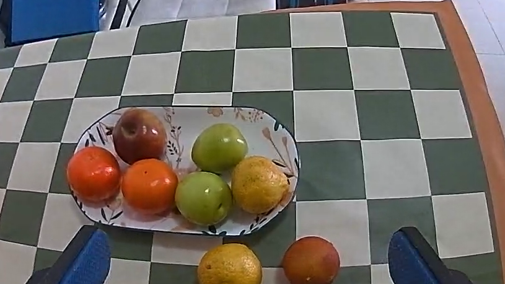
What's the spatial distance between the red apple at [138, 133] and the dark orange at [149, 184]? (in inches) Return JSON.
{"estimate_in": 2.4}
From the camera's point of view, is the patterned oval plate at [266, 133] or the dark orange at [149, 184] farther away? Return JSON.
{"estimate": "patterned oval plate"}
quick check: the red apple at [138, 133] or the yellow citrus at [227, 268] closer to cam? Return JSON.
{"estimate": "yellow citrus"}
